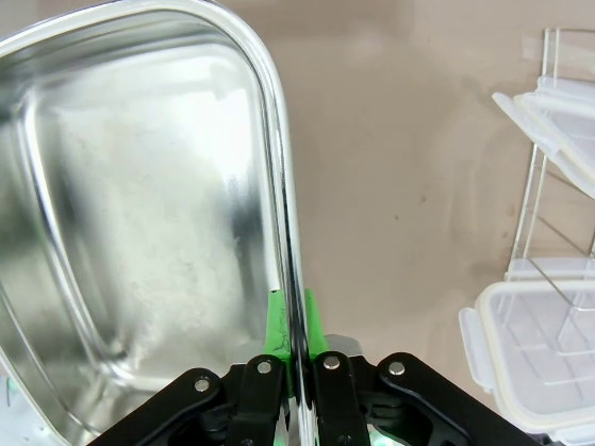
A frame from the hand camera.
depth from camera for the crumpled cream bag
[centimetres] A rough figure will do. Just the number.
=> not in frame
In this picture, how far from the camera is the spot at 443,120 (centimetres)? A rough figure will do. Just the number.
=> 27
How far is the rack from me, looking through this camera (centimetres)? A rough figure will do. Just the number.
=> 30
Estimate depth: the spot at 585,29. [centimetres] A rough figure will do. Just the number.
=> 22
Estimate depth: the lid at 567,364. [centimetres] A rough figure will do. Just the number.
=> 23
